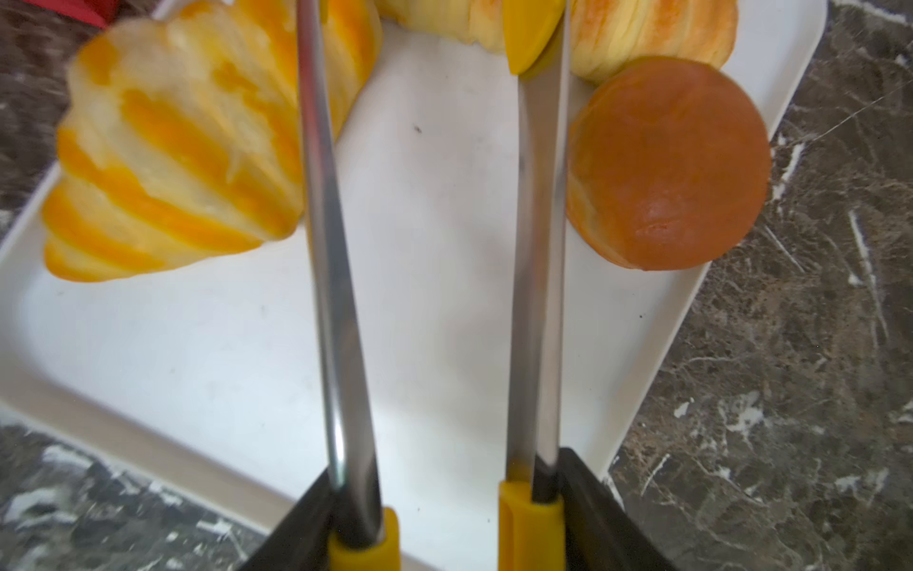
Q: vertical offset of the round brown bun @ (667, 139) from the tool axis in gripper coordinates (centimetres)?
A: Up by 7.9 cm
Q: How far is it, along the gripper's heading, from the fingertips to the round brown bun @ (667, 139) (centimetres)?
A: Approx. 8.4 cm
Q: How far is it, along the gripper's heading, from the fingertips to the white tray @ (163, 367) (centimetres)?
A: Approx. 4.7 cm
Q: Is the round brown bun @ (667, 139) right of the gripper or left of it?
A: Right
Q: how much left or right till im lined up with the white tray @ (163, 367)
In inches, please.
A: Left by 5.1 in
